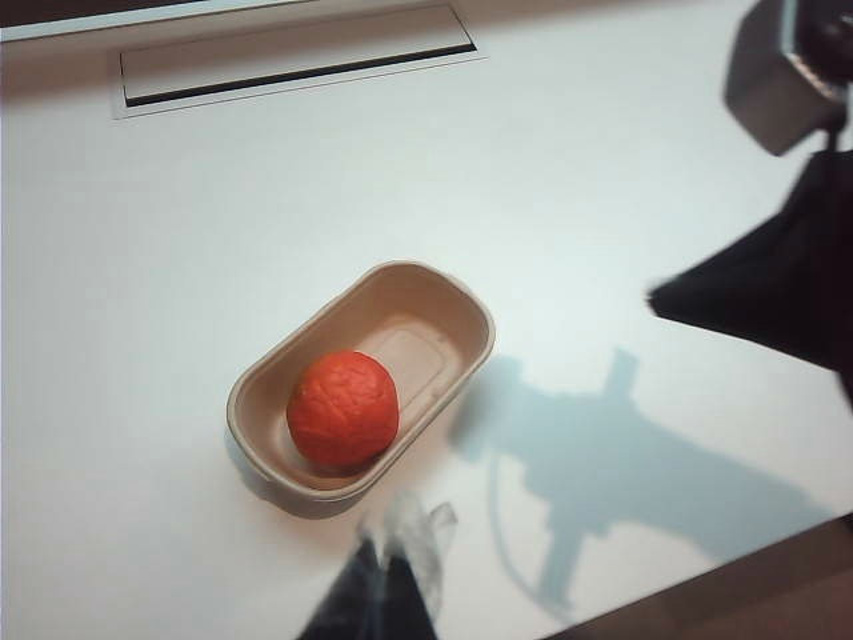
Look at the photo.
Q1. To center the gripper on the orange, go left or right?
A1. Hmm, left.

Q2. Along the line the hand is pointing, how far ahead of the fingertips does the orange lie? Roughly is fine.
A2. That'd be 23 cm.

